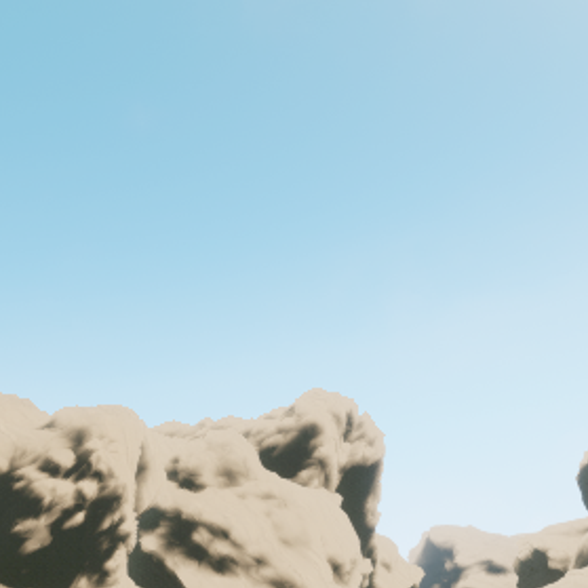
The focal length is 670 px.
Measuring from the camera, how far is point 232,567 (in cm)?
7941

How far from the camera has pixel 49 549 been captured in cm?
5946

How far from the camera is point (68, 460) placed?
64.8m

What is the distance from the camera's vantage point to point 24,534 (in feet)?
193

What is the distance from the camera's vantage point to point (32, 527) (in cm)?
5935

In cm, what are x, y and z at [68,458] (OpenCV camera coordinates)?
(-2247, 1600, 6497)

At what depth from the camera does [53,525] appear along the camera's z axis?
198 ft

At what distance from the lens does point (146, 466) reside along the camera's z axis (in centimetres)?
7433

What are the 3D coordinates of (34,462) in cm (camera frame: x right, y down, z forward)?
(-2610, 1664, 6558)

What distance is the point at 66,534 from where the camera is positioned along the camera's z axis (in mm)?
60452

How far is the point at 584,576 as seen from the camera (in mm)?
74834

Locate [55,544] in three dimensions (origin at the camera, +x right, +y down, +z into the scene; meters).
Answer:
(-21.80, 22.47, 59.95)

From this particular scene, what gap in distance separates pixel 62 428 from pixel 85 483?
10.2 m

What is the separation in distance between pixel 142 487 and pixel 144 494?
2.65 ft
